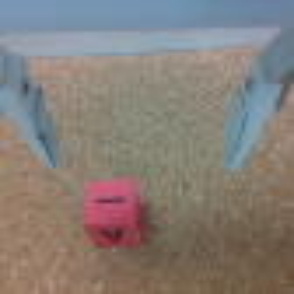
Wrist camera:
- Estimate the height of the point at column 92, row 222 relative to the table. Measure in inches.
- 1.4 in
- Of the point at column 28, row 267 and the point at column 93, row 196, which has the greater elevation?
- The point at column 93, row 196
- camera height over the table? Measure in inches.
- 9.8 in
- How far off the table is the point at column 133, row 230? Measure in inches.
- 0.9 in
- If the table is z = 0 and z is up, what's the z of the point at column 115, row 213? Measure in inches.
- 1.4 in
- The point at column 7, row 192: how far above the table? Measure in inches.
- 0.0 in
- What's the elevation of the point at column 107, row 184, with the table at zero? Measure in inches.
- 1.4 in
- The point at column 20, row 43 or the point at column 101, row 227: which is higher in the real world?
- The point at column 20, row 43
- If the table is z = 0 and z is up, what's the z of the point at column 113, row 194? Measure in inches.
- 1.4 in
